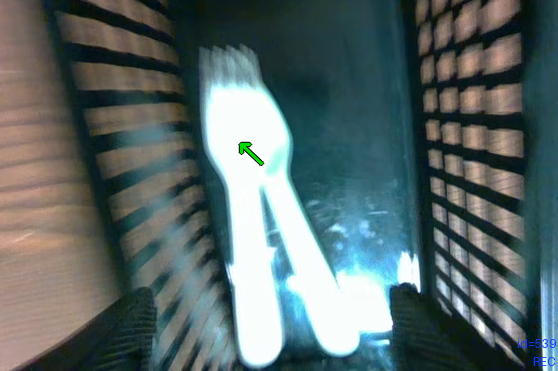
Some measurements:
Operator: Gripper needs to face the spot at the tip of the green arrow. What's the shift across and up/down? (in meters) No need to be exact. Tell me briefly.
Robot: Go 0.02 metres left and 0.01 metres up.
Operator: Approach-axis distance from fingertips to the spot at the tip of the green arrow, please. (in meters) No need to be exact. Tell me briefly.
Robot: Roughly 0.09 metres ahead of the tips.
